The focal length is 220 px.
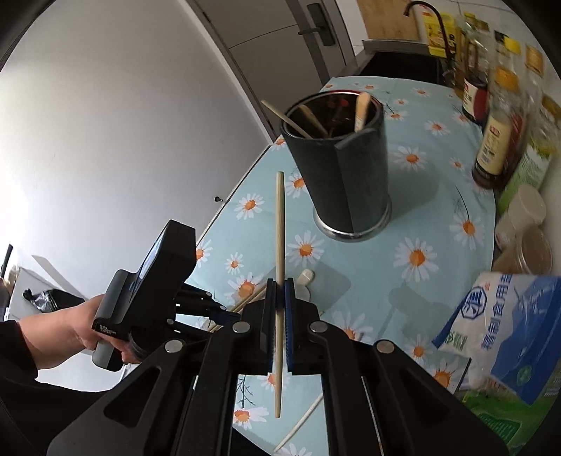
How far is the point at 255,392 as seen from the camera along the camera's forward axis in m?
0.220

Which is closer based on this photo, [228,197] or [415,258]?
[415,258]

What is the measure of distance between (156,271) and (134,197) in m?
1.335

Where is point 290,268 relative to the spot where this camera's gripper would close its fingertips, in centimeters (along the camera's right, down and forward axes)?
(1.6, 1.4, 16.7)

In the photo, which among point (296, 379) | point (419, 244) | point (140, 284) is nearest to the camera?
point (140, 284)

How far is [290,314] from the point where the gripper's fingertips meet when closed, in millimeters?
39

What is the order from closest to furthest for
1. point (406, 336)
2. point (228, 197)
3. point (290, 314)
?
point (290, 314) → point (406, 336) → point (228, 197)

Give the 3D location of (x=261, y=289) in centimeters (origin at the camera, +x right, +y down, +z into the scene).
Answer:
(-2.4, 8.1, 29.5)

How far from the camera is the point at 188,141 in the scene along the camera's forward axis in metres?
1.321

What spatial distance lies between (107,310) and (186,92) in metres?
1.517

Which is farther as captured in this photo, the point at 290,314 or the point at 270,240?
the point at 270,240

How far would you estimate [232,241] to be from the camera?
0.365 metres

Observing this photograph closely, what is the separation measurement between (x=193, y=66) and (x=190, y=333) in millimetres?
1625

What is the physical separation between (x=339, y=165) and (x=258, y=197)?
23.5cm

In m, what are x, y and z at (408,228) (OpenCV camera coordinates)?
(0.176, -0.005, 0.254)

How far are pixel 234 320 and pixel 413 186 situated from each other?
315mm

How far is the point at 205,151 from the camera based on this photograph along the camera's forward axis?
1454 mm

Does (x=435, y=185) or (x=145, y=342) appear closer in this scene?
(x=145, y=342)

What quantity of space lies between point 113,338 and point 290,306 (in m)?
0.162

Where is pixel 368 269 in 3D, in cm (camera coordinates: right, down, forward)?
(11.3, 4.6, 25.2)

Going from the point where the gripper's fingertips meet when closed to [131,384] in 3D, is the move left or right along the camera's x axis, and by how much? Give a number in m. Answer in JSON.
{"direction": "left", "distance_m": 0.047}

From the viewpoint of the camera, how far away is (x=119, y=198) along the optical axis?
1058 millimetres

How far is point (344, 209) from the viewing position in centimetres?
23.5

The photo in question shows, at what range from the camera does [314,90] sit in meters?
1.173

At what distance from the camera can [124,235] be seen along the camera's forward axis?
1151 mm

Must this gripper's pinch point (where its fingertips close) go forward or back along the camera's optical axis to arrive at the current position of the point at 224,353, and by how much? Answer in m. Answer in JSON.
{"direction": "back", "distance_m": 0.065}

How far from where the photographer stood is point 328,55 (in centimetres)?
88.5
